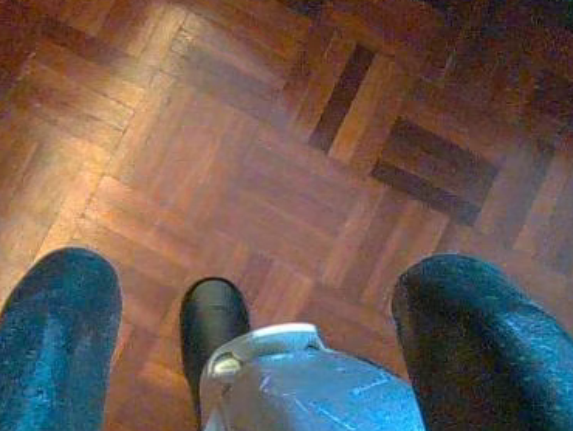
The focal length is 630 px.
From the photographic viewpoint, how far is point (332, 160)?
0.68m

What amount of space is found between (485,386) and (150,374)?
0.59 meters

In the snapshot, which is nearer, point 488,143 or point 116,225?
point 116,225

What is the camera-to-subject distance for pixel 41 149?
0.63 metres

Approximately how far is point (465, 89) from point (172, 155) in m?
0.33

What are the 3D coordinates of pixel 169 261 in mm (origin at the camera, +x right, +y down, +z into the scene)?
(-122, 48, 641)

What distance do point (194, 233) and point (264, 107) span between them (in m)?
0.15

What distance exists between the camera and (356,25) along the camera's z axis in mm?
701

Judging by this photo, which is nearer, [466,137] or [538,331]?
[538,331]

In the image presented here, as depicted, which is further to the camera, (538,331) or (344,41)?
(344,41)

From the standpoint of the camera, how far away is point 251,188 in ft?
2.18

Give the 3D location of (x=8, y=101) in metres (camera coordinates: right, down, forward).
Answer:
(-0.287, -0.118, 0.626)

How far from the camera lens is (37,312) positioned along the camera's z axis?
0.237 ft

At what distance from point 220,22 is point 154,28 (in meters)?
0.07

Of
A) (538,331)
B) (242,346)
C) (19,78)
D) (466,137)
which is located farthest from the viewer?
(466,137)

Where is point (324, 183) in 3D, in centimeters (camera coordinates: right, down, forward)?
(3.8, -3.3, 67.9)

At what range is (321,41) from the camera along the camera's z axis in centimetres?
69.2

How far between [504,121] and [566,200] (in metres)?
0.11

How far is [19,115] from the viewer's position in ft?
2.05

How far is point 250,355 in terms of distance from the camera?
39.1 centimetres

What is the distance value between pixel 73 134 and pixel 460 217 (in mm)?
421

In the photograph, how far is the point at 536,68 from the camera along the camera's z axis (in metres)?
0.73

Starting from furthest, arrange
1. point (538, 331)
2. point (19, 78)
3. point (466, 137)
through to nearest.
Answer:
point (466, 137)
point (19, 78)
point (538, 331)
